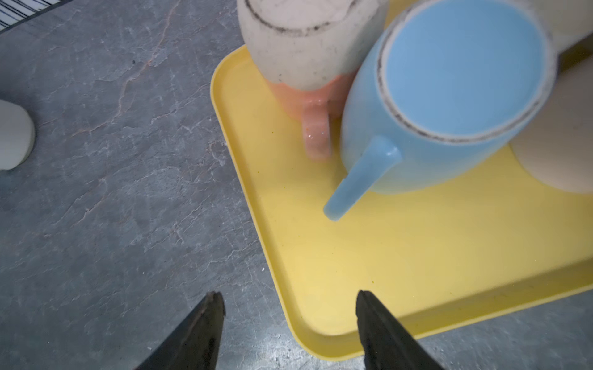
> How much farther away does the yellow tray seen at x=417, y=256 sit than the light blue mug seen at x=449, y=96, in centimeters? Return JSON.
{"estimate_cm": 9.0}
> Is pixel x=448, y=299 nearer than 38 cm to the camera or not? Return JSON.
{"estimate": true}
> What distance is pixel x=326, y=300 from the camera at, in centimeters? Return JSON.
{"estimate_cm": 17.7}
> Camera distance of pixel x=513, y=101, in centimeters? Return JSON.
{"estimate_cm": 6.9}
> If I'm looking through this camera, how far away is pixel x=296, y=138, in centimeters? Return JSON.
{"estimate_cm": 19.2}
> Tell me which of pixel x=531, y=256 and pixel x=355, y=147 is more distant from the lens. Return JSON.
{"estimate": "pixel x=531, y=256"}
